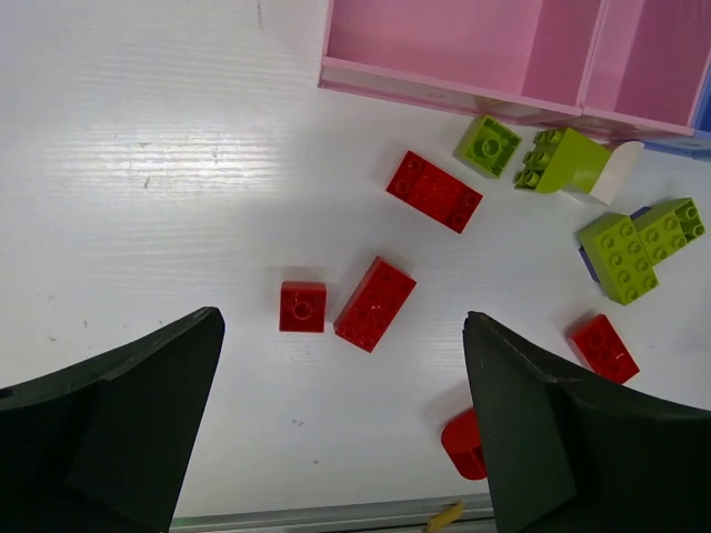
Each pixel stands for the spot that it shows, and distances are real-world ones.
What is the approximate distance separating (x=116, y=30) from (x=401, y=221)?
22.3 centimetres

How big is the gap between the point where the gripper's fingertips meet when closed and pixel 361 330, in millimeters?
169

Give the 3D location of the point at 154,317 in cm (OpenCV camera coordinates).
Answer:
(-14.6, 3.4, 31.6)

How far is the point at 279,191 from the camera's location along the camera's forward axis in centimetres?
30.6

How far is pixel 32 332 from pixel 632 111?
1.469ft

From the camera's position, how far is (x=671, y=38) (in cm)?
27.4

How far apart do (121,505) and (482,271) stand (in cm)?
29.5

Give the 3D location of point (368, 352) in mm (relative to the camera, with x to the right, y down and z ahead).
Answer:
(10, 64, 343)

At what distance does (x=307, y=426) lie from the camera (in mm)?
352

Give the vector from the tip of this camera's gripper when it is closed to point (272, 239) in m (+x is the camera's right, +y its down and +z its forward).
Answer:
(-0.053, -0.039, 0.164)

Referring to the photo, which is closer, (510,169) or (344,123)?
(344,123)

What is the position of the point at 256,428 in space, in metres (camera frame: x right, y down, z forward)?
(-0.079, 0.126, 0.347)

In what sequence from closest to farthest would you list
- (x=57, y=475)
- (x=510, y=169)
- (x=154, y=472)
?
(x=57, y=475)
(x=154, y=472)
(x=510, y=169)

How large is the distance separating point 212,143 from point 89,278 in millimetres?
128

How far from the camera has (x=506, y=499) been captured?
10.5 centimetres

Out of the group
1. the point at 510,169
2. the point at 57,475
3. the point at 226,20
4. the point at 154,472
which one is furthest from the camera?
the point at 510,169

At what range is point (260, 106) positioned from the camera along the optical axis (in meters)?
0.292

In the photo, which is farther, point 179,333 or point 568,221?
point 568,221

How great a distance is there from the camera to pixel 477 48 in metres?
0.299

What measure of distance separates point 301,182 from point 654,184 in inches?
10.90

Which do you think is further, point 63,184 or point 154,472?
point 63,184

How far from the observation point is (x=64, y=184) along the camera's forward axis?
0.943ft

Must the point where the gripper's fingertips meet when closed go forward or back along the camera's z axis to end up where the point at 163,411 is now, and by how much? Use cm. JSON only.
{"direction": "back", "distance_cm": 4.3}

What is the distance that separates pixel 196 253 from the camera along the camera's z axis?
12.16 inches

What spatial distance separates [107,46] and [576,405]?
323 mm

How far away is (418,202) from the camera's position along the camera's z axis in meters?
0.300

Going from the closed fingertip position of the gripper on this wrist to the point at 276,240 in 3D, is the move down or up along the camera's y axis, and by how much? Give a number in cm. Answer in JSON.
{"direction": "up", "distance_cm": 3.8}
